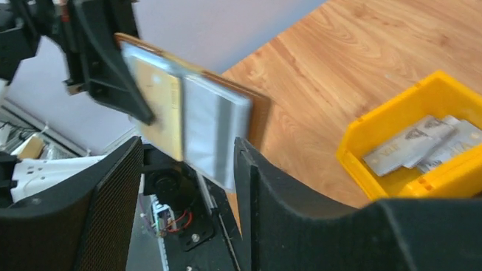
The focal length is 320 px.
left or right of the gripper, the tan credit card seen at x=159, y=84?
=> Pretty sure it's left.
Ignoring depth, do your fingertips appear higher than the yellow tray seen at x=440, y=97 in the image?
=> No.
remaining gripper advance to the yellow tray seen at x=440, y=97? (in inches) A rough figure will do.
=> 8 inches from the fingertips.
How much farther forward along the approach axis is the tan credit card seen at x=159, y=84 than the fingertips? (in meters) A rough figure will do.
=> 0.10 meters forward.
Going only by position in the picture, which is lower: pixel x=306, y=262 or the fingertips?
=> Pixel x=306, y=262 is lower in the picture.
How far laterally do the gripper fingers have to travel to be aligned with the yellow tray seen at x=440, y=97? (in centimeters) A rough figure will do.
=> Best guess: 34 centimeters to the right.
